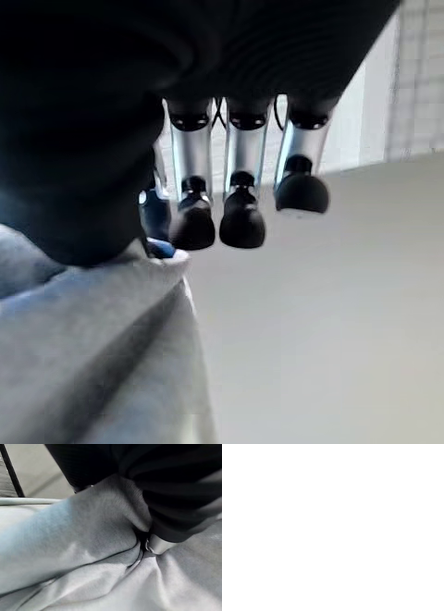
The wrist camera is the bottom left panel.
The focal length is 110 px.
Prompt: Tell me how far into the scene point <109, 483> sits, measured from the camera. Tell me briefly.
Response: 6.9cm or so.

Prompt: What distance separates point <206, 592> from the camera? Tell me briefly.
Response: Looks like 9.0cm.

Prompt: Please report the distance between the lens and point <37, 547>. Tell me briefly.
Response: It's roughly 7.6cm from the lens.

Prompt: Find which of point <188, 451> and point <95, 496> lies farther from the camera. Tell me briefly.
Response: Point <95, 496>, by depth.

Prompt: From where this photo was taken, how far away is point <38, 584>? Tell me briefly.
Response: Its depth is about 9.0cm.

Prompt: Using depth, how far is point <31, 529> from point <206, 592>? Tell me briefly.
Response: My estimate is 14.4cm.

